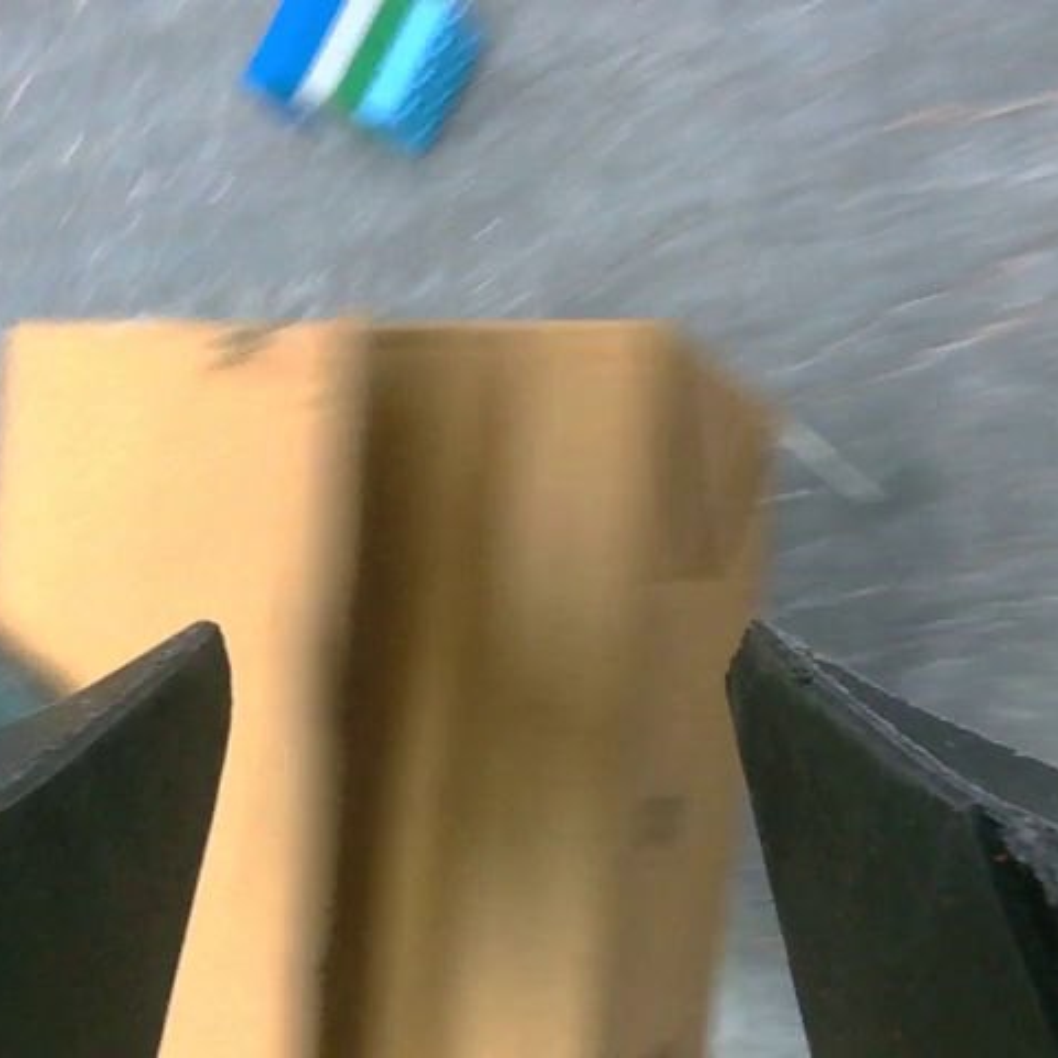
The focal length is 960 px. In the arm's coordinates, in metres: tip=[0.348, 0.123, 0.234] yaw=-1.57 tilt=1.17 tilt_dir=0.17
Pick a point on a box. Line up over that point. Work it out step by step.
Box: at (446, 501)
Going straight down, the gripper lands at: (526, 654)
Gap right in the picture ≈ -0.013 m
Gap up in the picture ≈ 0.028 m
Picture right, in the arm's axes = (cos(yaw), sin(yaw)) = (cos(-1.57), sin(-1.57)) = (0.001, -1.000)
Picture up, in the arm's axes = (-sin(yaw), cos(yaw)) = (1.000, 0.001)
Move = gap right × picture right + gap up × picture up = -0.013 × (0.001, -1.000) + 0.028 × (1.000, 0.001) = (0.028, 0.013) m
Goal = tip + move = (0.348, 0.123) + (0.028, 0.013) = (0.376, 0.136) m
Distance to move = √(0.028² + 0.013²) = 0.031 m
Already lined up (within 0.02 m)? 0.031 ≥ 0.02, so no
